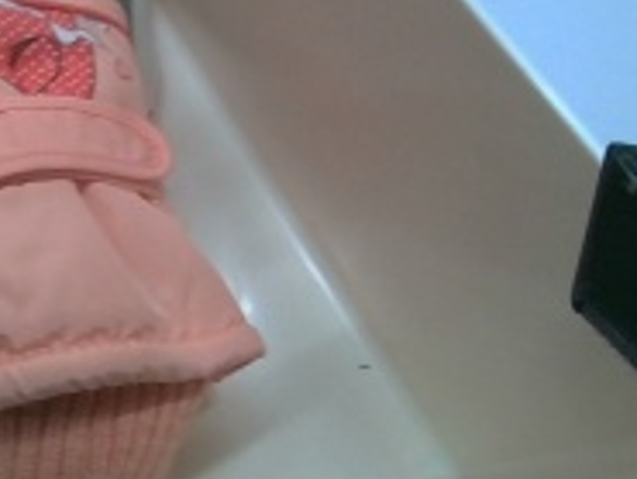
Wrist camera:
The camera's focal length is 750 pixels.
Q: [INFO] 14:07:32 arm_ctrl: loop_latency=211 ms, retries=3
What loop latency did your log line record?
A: 211 ms
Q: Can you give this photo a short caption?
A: A padded pink item with a ribbed cuff lies on a pale, shiny surface.
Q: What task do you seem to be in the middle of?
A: Possibly picking up or placing clothing
Q: Which of the surface at (538, 242) and the surface at (628, 215) is the camera farther from?
A: The surface at (538, 242), by depth.
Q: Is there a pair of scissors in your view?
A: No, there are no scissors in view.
